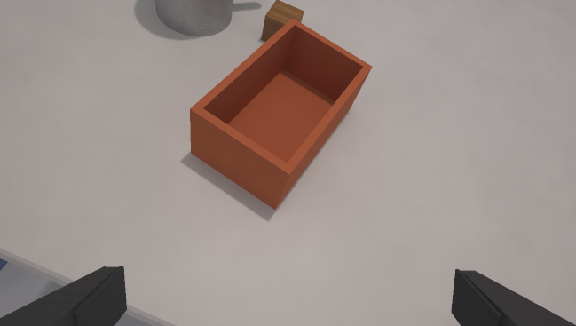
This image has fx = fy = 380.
depth from camera for the tray near (276, 110)
Give it in mm.
303 millimeters
Please report the distance between the lens and the cube near (279, 18). Give it in mm.
325 millimeters
Camera-wise, pixel (194, 119) or pixel (413, 93), which is closer?
Pixel (194, 119)
From where this photo was taken, how far away is pixel (415, 53) in mm?
381 millimeters
distance from camera to pixel (443, 53) in mm?
390 millimeters
Give me the direct distance from the tray near (276, 110) to the cube near (279, 18). Give it in mm.
84 millimeters
Pixel (358, 266) — depth in mm?
252 millimeters
